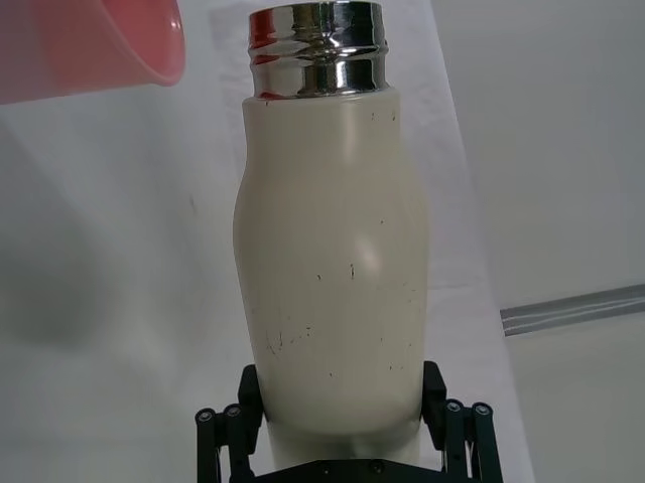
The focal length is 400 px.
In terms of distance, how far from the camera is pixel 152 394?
0.225 m

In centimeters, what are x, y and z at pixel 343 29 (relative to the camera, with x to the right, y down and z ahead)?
(0.5, -5.8, 10.5)

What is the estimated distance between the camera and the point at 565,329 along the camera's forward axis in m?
0.722

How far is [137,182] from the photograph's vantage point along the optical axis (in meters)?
0.259

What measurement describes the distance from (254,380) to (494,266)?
2.178 ft

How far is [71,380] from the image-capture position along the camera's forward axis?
6.61 inches

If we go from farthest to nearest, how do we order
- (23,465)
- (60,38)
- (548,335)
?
(548,335) → (23,465) → (60,38)

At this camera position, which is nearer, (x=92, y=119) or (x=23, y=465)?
(x=23, y=465)

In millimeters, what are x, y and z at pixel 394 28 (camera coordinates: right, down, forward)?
(96, -308, 553)

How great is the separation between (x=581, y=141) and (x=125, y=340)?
770 millimetres

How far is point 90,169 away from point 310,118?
6.33 inches

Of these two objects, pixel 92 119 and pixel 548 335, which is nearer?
pixel 92 119

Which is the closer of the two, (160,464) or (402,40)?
(160,464)

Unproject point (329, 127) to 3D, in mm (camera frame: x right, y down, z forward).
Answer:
(1, -33, 109)

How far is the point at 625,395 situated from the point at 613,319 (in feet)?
0.463

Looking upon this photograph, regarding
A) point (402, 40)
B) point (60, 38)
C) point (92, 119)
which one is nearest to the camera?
point (60, 38)

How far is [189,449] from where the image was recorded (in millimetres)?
253

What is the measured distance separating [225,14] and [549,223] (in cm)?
63.7

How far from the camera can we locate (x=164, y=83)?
0.122 metres

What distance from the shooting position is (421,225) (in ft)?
0.430

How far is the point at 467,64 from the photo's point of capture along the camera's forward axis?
2.220ft

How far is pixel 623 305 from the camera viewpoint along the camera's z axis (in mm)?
712

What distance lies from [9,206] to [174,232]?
144 millimetres
